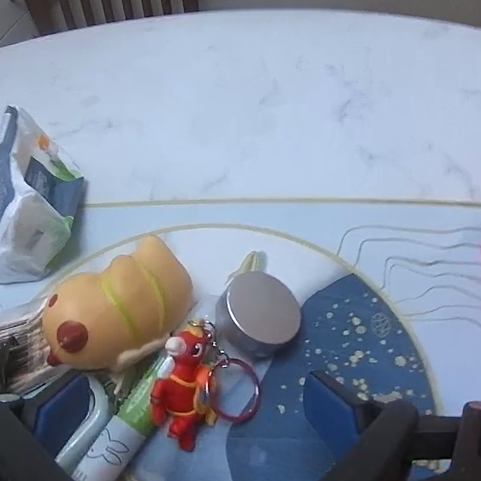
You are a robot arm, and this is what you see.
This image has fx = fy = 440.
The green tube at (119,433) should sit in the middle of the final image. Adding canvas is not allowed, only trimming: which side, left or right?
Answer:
right
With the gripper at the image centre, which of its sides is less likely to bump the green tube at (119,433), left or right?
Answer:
right
